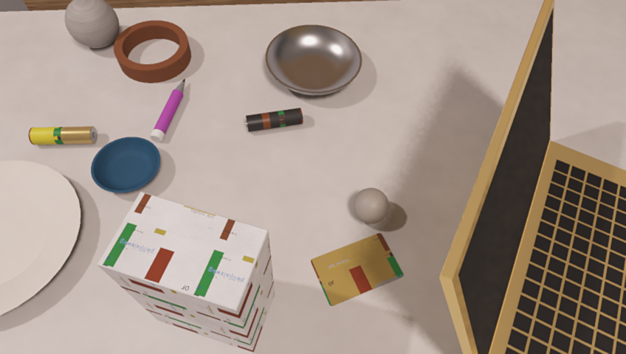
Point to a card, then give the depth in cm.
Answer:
(356, 268), 45.8 cm

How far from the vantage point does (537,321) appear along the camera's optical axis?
427 mm

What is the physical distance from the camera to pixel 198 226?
0.30m

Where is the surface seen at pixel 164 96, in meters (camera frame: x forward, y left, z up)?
(0.570, 0.196, 0.106)

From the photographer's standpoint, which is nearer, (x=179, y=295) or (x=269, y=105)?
(x=179, y=295)

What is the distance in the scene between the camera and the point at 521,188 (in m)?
0.42

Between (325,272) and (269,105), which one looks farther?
(269,105)

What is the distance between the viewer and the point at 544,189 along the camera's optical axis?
0.51 meters

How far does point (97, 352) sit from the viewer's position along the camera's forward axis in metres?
0.41

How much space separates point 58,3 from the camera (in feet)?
3.08

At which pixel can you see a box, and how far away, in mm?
[194, 269], 289 mm

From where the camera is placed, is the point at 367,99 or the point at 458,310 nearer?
the point at 458,310

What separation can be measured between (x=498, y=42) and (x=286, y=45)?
1.060 feet

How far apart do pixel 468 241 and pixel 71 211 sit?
40.0 cm

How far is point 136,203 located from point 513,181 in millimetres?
310

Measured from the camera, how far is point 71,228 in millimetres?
450

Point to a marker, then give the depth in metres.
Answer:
(167, 113), 0.539 metres

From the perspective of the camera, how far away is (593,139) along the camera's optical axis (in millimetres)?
567

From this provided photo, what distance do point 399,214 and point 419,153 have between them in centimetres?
9.3

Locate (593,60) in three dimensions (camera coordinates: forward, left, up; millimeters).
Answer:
(646, -419, 175)

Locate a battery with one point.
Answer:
(63, 135)
